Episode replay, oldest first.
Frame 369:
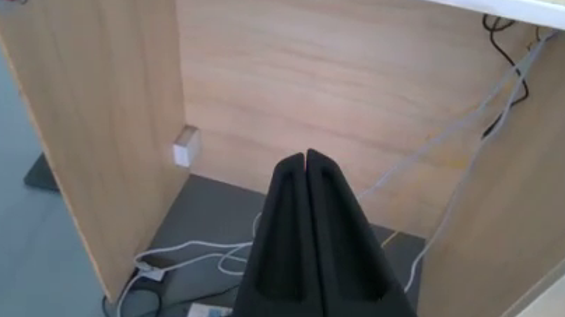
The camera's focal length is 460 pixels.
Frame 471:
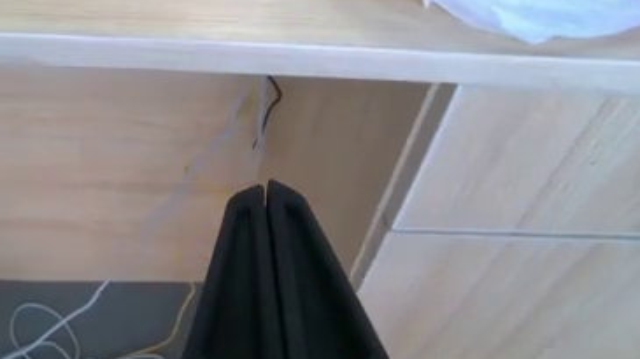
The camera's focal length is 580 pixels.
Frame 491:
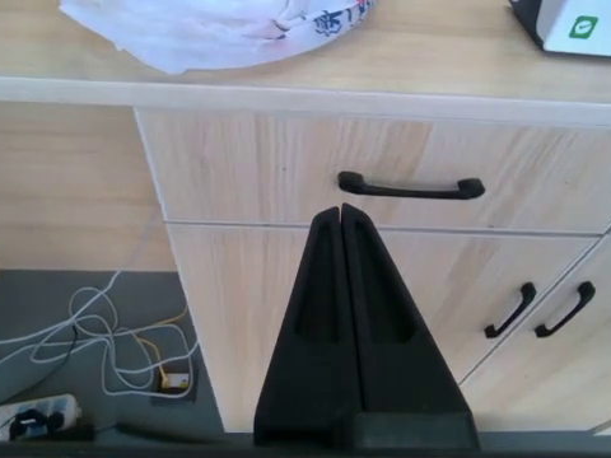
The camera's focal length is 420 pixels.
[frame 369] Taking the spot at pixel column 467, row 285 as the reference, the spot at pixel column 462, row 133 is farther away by 0.15 metres.
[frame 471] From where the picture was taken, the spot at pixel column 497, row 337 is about 0.54 metres away.
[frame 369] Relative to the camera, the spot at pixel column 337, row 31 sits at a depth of 0.96 metres.
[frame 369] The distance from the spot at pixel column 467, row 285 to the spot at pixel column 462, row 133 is 0.34 metres.
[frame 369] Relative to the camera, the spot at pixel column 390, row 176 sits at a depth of 1.19 metres.
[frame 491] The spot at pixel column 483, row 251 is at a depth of 0.44 metres.
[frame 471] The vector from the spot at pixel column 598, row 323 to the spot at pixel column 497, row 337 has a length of 0.09 metres.
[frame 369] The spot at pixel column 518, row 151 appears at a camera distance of 0.83 metres.
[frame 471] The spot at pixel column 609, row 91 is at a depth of 0.35 metres.
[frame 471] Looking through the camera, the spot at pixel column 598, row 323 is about 0.55 metres away.
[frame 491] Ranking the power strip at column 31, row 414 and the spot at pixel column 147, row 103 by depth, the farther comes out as the power strip at column 31, row 414.
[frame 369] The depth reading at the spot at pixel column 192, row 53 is 1.08 metres.
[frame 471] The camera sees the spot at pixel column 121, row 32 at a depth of 0.27 metres.
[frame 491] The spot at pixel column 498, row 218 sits 0.40 metres from the camera.
